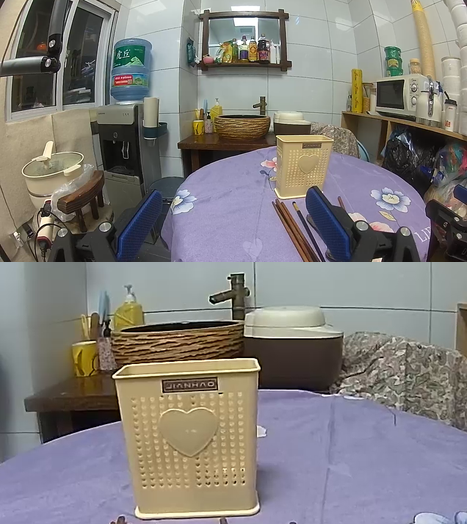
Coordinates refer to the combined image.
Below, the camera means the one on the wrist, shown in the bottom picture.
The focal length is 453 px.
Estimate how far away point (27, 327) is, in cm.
109.1
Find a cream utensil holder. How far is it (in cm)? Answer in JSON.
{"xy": [188, 441], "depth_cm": 43.9}
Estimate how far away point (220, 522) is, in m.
0.45
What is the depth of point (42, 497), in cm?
50.0
